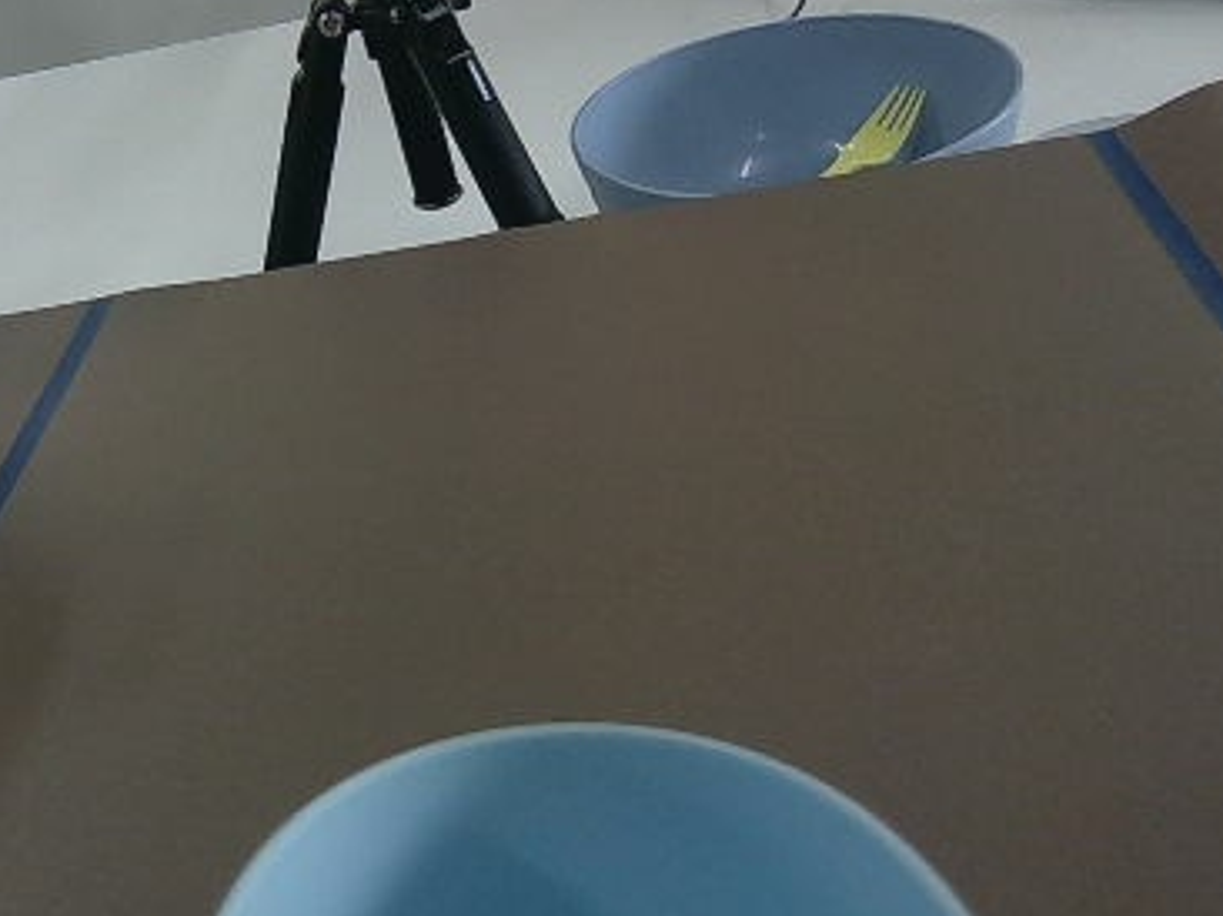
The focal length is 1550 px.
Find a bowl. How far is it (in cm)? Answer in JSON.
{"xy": [750, 108], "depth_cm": 76.2}
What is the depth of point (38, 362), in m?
0.61
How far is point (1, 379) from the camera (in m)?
0.60
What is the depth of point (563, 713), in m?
0.38
